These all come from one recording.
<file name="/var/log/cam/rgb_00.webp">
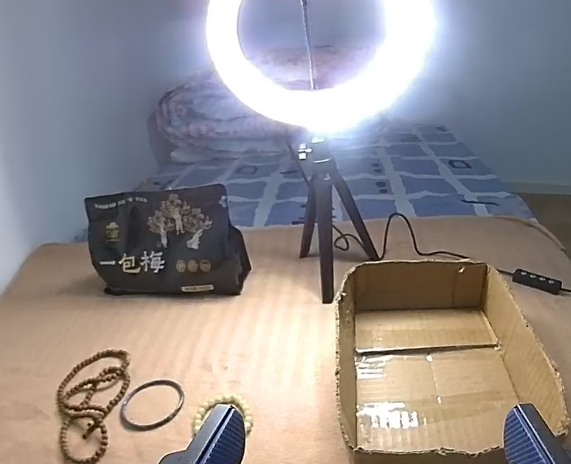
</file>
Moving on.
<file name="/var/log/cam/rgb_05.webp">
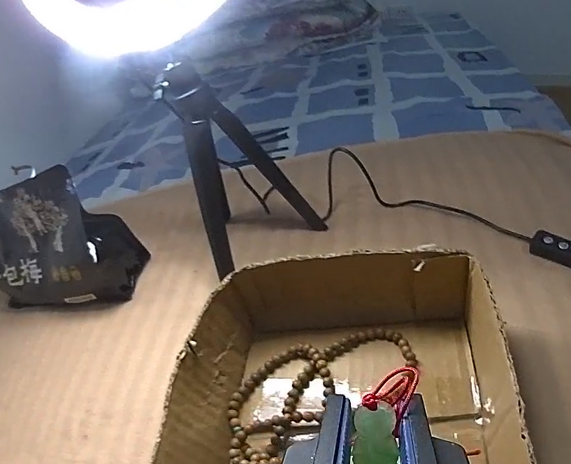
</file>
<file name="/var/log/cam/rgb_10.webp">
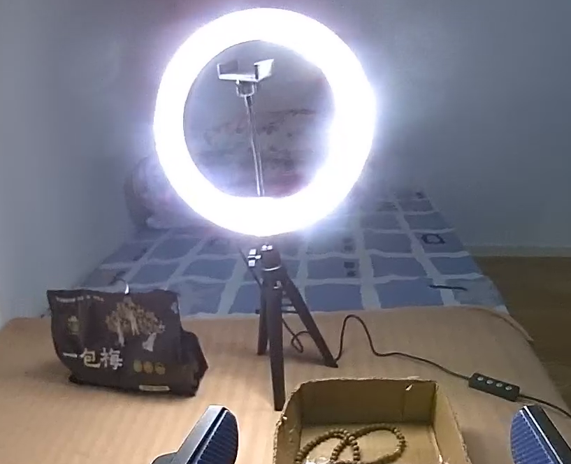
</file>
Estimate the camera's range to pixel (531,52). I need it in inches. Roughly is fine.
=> 58 inches
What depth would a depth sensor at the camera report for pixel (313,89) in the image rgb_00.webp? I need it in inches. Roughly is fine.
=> 20 inches
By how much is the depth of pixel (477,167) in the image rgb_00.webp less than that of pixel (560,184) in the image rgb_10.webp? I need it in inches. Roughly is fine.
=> 22 inches
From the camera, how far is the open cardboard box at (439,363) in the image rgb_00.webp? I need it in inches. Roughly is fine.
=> 15 inches
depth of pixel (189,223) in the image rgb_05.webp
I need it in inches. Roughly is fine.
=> 19 inches
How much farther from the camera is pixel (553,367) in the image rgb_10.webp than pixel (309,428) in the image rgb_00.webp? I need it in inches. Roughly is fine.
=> 25 inches
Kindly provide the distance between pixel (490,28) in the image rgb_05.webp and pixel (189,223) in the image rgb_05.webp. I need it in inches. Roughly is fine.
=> 54 inches
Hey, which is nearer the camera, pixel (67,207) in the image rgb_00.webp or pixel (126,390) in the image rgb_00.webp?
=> pixel (126,390) in the image rgb_00.webp
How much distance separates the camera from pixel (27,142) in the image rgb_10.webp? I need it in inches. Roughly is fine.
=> 33 inches
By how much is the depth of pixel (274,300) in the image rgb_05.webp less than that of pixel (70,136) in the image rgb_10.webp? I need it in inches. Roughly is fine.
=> 28 inches
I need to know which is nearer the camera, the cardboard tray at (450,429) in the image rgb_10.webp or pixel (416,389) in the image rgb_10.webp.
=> the cardboard tray at (450,429) in the image rgb_10.webp
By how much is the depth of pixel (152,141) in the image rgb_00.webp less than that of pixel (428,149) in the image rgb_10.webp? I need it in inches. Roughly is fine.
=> 13 inches
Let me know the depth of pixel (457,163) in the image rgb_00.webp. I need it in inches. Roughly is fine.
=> 44 inches
